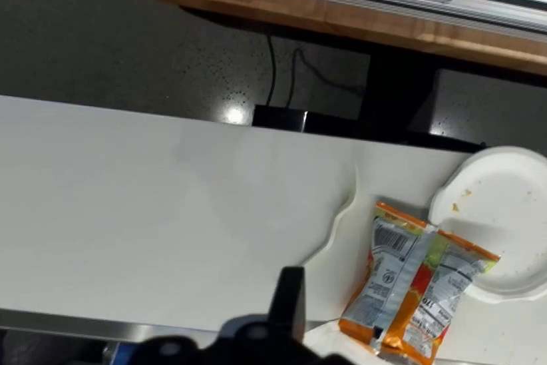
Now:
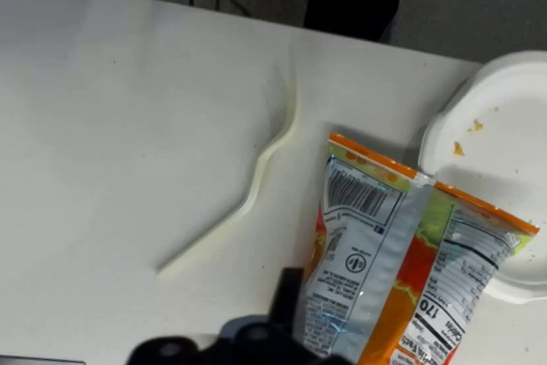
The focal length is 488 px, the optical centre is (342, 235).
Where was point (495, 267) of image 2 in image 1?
[469, 280]
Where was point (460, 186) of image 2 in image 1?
[455, 231]
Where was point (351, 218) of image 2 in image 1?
[386, 253]
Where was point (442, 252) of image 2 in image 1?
[438, 271]
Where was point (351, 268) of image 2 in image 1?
[385, 280]
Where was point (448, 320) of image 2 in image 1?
[440, 310]
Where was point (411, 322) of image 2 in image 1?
[417, 309]
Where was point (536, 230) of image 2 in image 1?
[499, 257]
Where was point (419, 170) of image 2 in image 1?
[428, 222]
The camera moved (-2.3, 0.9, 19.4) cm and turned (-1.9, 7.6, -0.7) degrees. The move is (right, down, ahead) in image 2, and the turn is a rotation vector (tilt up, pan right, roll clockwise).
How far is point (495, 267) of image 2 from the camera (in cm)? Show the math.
Same point in image 1: (469, 280)
Lens distortion: small
Without the rotation = (469, 280) rotated by (1.9, -7.6, 0.7) degrees = (401, 264)
Shift in x = 401 - 495 = -94 px
Pixels from centre = 401 - 342 = 59 px
Depth = (focal length × move right - pixels from centre × move ahead) / shift = (488 × (-2.3) - 59 × 19.4) / (-94) = (-1122.4 - 1144.6) / (-94) = -2267 / (-94) = 24.1 cm
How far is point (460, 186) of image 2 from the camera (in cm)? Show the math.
Same point in image 1: (455, 231)
Lens distortion: small
Without the rotation = (455, 231) rotated by (1.9, -7.6, 0.7) degrees = (389, 216)
Shift in x = 389 - 460 = -71 px
Pixels from centre = 389 - 342 = 47 px
Depth = (focal length × move right - pixels from centre × move ahead) / shift = (488 × (-2.3) - 47 × 19.4) / (-71) = (-1122.4 - 911.8) / (-71) = -2034.2 / (-71) = 28.7 cm
